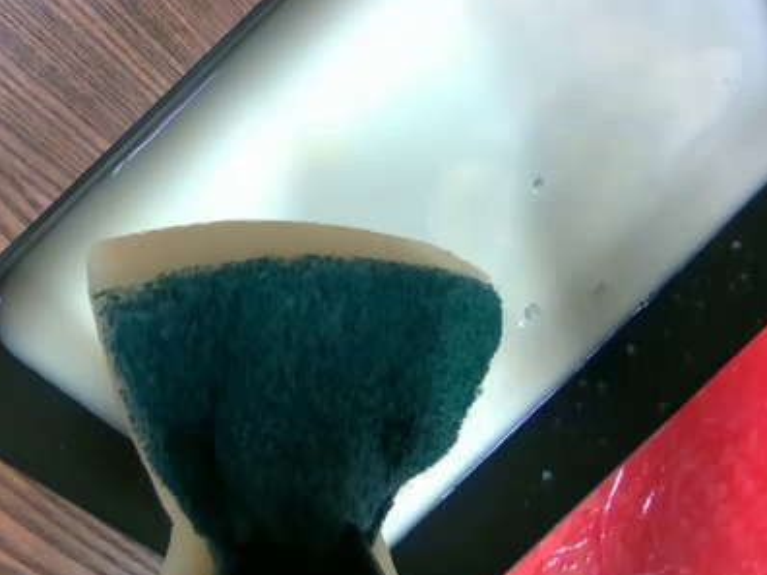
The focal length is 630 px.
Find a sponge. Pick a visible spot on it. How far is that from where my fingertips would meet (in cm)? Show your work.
Where the fingertips would meet: pixel (303, 556), depth: about 9.5 cm
Sponge: pixel (301, 363), depth: about 8.3 cm
Ahead = object depth - fingertip depth = 8.3 - 9.5 = -1.2 cm
Right of the fingertips: about 0.0 cm
Down from the fingertips: about -3.0 cm
Distance = sqrt(ahead^2 + right^2 + down^2) = sqrt((-1.2)^2 + 0.0^2 + (-3.0)^2) = 3.2 cm
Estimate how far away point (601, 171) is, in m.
0.212
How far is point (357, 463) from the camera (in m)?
0.086
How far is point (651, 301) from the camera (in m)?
0.238
